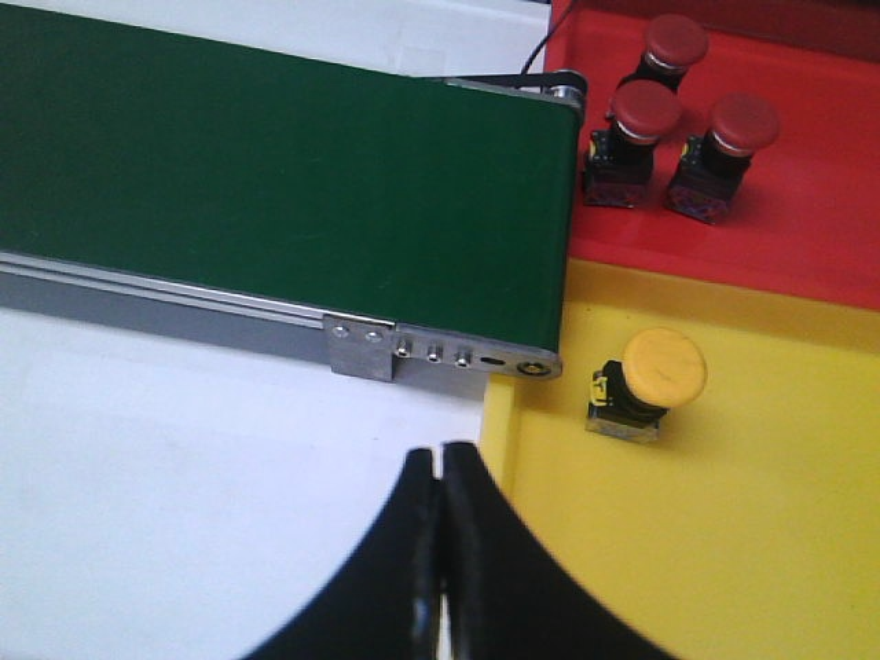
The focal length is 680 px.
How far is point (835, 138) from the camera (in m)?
0.47
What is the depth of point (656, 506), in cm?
34.9
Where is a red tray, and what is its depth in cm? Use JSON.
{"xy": [799, 234], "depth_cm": 43.2}
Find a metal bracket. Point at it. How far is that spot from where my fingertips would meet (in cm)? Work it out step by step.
Where the fingertips would meet: at (452, 500), depth ≈ 11.7 cm
Metal bracket: at (359, 343), depth ≈ 32.9 cm
Ahead = object depth − fingertip depth = 32.9 − 11.7 = 21.2 cm
Right of the fingertips ≈ -4.0 cm
Down from the fingertips ≈ -1.8 cm
Distance = √(ahead² + right² + down²) = √(21.2² + (-4.0)² + (-1.8)²) = 21.6 cm
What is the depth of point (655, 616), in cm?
32.6
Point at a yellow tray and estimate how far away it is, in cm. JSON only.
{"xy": [729, 535], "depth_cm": 34.4}
